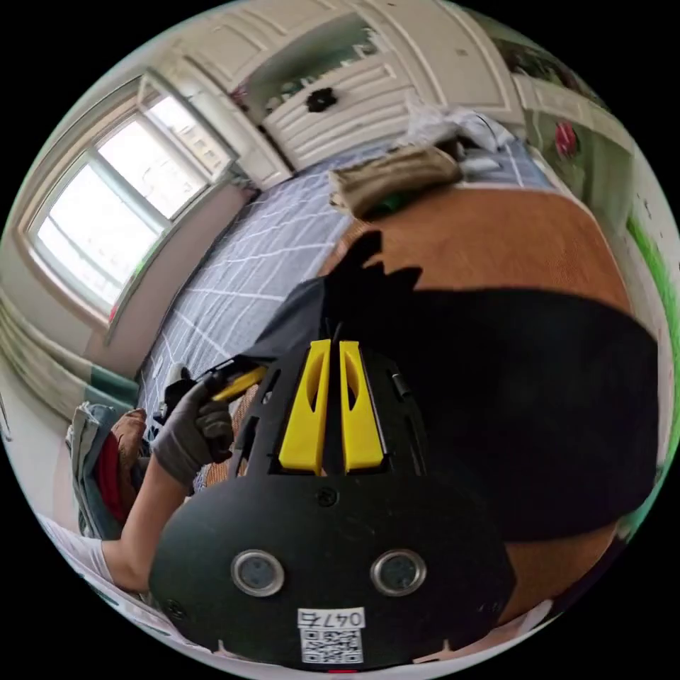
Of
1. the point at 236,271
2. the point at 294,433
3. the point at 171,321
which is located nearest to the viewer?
the point at 294,433

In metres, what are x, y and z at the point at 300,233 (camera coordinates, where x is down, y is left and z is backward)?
(-0.385, 0.144, -0.613)

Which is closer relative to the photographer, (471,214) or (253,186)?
(471,214)

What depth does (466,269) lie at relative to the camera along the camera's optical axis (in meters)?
0.270

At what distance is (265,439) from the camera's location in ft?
0.207

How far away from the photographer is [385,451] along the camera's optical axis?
62mm

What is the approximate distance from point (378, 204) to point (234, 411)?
0.571 m

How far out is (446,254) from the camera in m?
0.300

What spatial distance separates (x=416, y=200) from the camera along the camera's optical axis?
0.403m

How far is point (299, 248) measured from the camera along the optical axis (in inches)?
21.90

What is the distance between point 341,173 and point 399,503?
66.5 centimetres

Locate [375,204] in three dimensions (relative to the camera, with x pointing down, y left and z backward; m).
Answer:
(-0.345, -0.081, -0.413)

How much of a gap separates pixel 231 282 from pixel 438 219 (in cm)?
76.6

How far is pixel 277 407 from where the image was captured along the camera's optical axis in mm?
75

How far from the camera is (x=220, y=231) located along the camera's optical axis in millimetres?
1365

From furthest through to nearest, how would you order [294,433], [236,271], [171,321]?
1. [171,321]
2. [236,271]
3. [294,433]

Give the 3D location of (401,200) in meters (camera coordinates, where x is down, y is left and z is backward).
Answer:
(-0.356, -0.144, -0.400)

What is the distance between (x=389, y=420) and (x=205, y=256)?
72.11 inches

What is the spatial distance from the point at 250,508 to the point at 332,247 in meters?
0.522

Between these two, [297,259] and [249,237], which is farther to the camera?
[249,237]

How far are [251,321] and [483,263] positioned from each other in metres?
0.528

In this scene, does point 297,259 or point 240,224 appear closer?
point 297,259

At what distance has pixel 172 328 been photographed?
0.972m
